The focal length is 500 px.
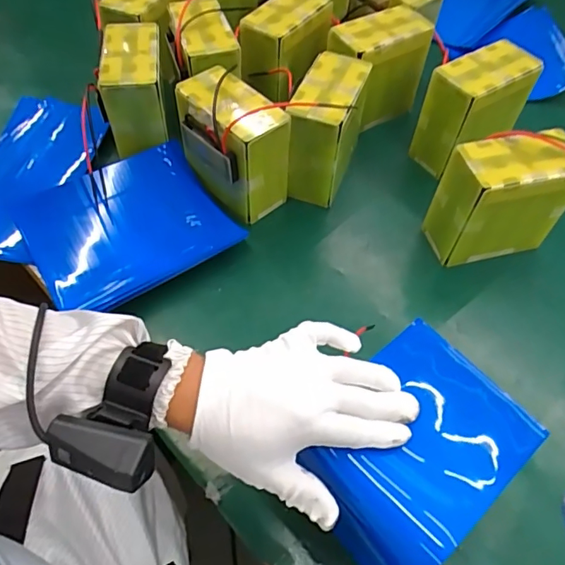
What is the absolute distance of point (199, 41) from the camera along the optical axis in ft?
2.23

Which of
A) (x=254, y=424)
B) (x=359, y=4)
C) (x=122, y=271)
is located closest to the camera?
(x=254, y=424)

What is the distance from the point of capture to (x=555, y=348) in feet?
1.90

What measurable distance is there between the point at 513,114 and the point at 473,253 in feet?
0.72

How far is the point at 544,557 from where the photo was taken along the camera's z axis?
463mm

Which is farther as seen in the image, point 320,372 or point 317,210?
point 317,210

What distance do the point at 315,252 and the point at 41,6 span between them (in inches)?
25.05

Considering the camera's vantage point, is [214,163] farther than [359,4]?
No

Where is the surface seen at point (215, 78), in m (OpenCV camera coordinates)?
(-0.083, -0.254, 0.613)

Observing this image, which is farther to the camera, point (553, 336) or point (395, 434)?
point (553, 336)

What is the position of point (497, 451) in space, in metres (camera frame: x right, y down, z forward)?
(0.156, 0.122, 0.369)

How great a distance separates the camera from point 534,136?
0.58m

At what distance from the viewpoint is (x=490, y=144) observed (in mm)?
570

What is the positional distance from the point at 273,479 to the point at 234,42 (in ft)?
1.89

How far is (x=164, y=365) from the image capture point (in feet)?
1.17

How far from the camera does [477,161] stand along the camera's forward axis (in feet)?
1.80

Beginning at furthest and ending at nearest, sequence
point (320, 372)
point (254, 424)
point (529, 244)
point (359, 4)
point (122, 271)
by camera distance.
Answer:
point (359, 4) > point (529, 244) > point (122, 271) > point (320, 372) > point (254, 424)

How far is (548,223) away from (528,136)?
0.385 ft

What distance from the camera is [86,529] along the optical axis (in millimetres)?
483

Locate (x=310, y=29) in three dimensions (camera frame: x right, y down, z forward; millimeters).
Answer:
(41, -370, 718)

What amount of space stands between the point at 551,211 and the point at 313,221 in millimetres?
293

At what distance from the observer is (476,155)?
1.820ft

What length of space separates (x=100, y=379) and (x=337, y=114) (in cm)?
40.1
